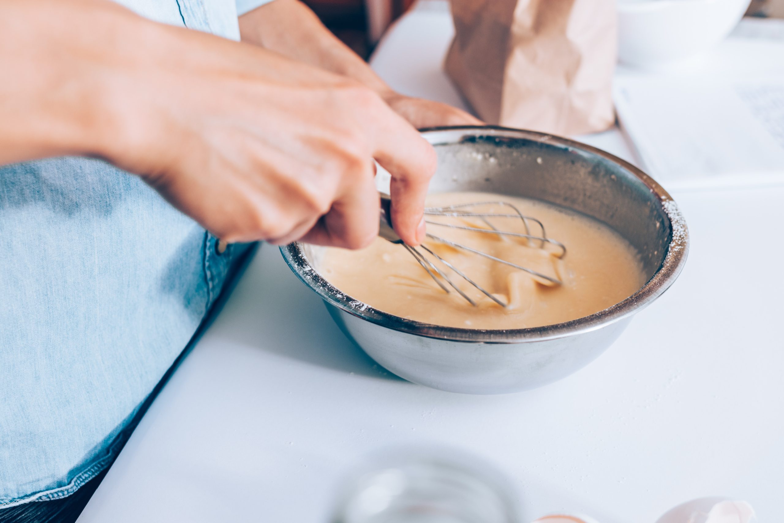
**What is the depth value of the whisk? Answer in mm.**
Roughly 481 millimeters

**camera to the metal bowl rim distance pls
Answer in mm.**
Roughly 336 millimeters

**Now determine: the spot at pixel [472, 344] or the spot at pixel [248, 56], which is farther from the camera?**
The spot at pixel [472, 344]

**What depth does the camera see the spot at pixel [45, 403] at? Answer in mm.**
Roughly 384 millimeters

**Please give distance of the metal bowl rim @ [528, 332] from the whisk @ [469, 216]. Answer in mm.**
Roughly 161 millimeters

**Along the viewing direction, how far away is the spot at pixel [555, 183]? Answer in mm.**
Roughly 523 millimeters

